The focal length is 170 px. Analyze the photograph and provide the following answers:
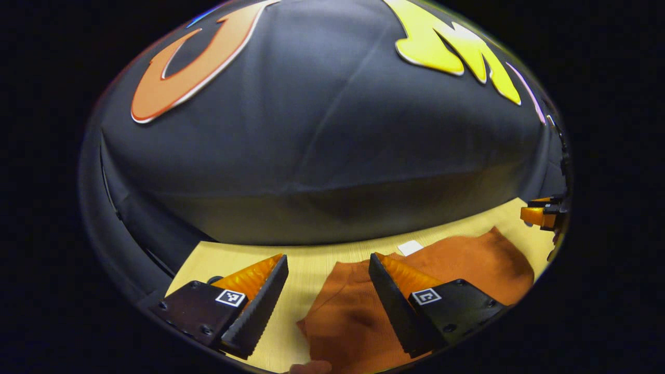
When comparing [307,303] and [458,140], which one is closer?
[458,140]

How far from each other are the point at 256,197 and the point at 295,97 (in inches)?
6.00

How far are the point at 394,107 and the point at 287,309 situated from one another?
350mm

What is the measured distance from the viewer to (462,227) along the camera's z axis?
289 mm

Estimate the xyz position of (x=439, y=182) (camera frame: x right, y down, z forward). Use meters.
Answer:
(0.161, -0.012, 0.211)

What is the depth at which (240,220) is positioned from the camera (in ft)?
0.799

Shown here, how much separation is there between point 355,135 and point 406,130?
0.062 meters

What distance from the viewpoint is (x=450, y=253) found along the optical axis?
0.234 m

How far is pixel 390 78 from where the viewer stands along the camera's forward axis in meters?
0.139

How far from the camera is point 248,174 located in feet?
0.624

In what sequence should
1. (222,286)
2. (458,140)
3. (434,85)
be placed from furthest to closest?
(458,140) → (434,85) → (222,286)

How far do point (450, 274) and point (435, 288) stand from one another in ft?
0.709

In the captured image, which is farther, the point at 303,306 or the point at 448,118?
the point at 303,306

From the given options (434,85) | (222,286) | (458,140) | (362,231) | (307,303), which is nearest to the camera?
(222,286)

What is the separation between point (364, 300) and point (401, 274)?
0.153m

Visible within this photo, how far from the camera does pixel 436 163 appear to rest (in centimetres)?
19.2

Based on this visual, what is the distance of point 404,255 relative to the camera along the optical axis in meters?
0.265

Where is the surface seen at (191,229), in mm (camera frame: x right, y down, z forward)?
(-355, 115, 301)

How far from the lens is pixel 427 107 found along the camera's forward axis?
0.501 feet

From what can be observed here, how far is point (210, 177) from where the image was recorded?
0.617 ft

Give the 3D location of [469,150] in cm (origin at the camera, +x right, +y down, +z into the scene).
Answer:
(20.9, -6.7, 18.0)

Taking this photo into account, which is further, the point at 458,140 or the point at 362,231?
the point at 362,231

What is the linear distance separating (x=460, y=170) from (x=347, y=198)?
0.611ft
